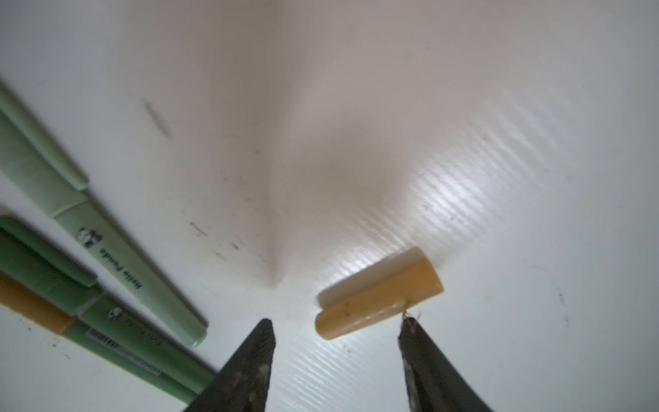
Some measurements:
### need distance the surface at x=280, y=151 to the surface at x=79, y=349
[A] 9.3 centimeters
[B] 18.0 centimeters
[B]

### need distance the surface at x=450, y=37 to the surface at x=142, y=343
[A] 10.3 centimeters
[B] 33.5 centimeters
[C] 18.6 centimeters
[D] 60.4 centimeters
[C]

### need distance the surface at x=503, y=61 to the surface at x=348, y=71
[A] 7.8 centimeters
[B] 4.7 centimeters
[B]

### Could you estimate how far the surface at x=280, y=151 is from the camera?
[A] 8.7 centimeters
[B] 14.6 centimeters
[A]

